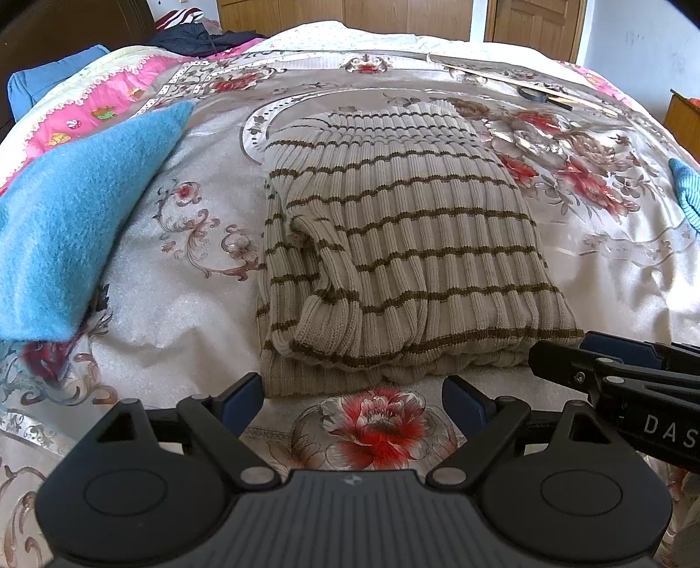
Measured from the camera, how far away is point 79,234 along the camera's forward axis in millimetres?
182

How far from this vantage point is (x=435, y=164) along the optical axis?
0.639 feet

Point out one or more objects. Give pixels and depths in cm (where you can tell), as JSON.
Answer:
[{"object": "floral bedspread", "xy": [188, 279], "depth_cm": 20.4}, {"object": "blue fleece cloth", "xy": [74, 227]}]

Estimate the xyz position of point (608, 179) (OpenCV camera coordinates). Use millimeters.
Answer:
(336, -165, 308)

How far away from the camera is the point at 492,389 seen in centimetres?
16.4

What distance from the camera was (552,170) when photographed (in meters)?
0.29

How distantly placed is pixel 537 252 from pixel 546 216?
0.10 meters

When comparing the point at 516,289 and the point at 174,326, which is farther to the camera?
the point at 174,326

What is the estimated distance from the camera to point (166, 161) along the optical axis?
0.994 ft

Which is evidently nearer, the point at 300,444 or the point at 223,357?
the point at 300,444

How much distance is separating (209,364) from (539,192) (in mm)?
311

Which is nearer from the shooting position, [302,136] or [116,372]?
[116,372]

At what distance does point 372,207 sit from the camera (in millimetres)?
186

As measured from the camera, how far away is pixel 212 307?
19.0 centimetres

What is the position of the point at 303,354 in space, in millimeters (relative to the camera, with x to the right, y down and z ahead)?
(-21, 21, 136)

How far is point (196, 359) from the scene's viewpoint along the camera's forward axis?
17.1cm

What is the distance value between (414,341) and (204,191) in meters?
0.23

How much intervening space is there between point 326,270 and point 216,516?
0.12 meters
